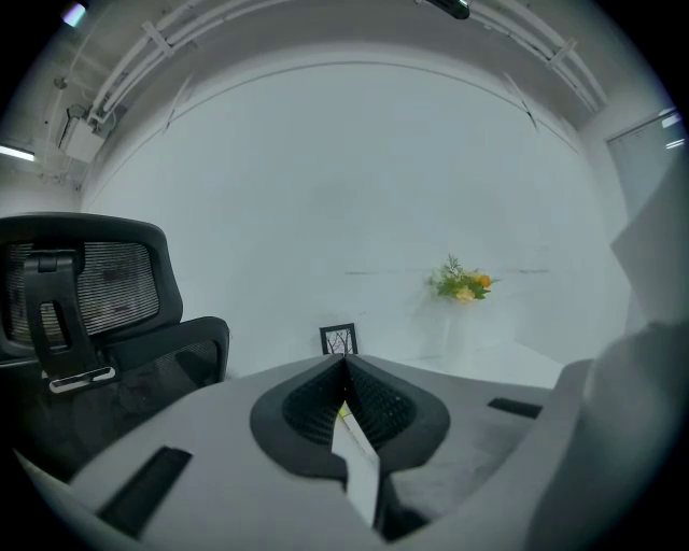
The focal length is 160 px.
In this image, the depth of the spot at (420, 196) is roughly 19.4 in.
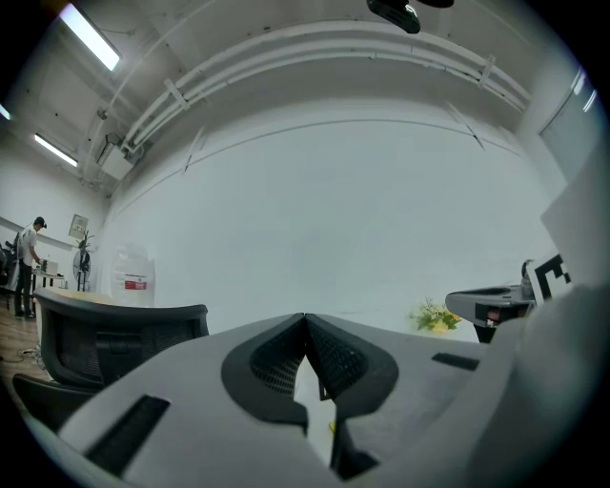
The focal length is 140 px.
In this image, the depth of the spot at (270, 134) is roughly 34.2 in.
